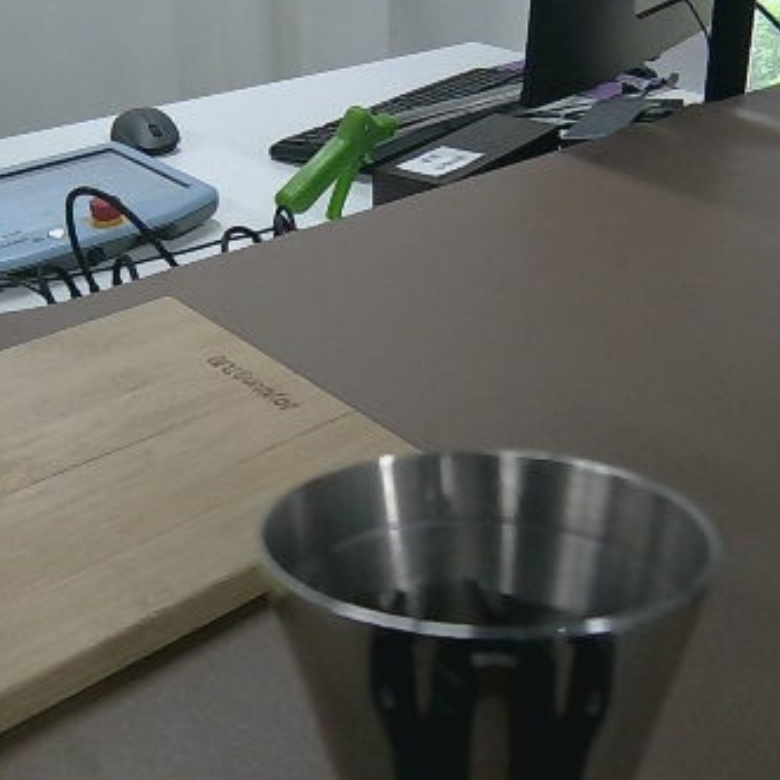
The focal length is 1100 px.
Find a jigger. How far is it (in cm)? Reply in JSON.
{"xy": [486, 609], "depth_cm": 13.4}
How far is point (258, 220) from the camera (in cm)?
109.1
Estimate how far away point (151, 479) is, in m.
0.481
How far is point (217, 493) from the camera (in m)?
0.470
